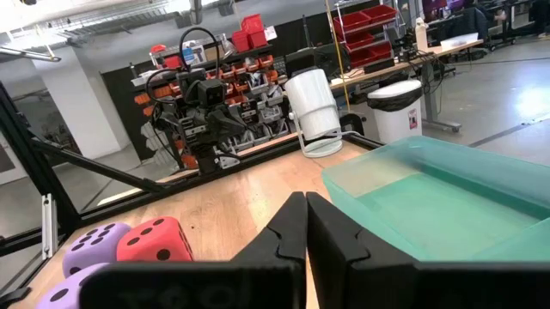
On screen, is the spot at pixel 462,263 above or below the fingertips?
In the 2D image, the spot at pixel 462,263 is below the fingertips.
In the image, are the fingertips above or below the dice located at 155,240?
In the image, the fingertips are above the dice located at 155,240.
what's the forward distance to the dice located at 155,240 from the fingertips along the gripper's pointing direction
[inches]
Around 8.8 inches to go.
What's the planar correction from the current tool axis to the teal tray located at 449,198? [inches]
Go 9.7 inches to the right and 5.8 inches down.
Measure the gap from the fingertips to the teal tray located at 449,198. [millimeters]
The teal tray located at 449,198 is 404 millimeters away.
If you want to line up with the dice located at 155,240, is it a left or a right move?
Left, that's it.
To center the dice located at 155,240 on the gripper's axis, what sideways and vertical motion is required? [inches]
The in-plane displacement from the gripper axis to the dice located at 155,240 amounts to 6.8 inches to the left and 7.0 inches down.
